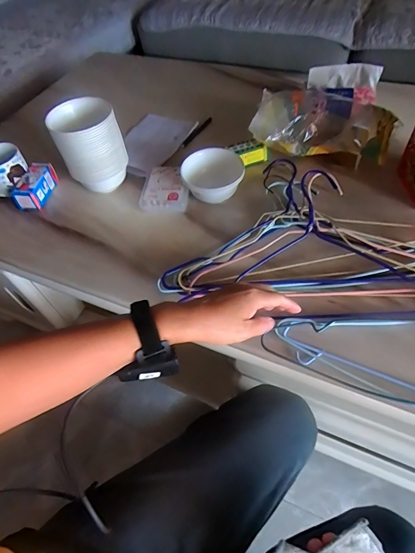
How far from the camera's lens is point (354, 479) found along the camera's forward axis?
2.570ft

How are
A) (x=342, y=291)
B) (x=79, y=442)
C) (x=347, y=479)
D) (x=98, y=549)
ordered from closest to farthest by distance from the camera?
(x=98, y=549), (x=342, y=291), (x=347, y=479), (x=79, y=442)

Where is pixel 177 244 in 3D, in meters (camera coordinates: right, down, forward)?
(-0.053, -0.057, 0.617)

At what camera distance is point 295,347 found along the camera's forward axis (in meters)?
0.482

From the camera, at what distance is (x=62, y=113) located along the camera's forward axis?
0.602 metres

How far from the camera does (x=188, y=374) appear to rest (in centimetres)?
99.0

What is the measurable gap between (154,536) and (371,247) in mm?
491

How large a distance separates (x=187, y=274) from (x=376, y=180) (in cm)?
42.0

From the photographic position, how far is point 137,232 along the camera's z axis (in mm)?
654

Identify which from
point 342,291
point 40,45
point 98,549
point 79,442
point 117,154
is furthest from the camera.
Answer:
point 40,45

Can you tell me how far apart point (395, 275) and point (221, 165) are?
1.186ft

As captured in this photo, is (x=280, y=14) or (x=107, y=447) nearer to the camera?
(x=107, y=447)

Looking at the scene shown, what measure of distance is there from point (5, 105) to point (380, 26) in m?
1.278

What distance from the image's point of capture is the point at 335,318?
48.9 centimetres

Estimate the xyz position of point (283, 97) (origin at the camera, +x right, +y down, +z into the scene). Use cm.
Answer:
(15.2, -35.7, 70.1)

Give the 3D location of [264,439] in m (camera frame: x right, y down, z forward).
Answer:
(0.070, 0.200, 0.430)

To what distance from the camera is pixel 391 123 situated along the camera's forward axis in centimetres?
62.1

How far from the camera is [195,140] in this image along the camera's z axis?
0.790 meters

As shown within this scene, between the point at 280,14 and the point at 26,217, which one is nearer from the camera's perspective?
the point at 26,217

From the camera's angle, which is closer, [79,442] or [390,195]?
[390,195]

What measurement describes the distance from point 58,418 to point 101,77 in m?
0.888

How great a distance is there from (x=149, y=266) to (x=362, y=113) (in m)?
0.518

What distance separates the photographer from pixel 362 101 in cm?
68.0
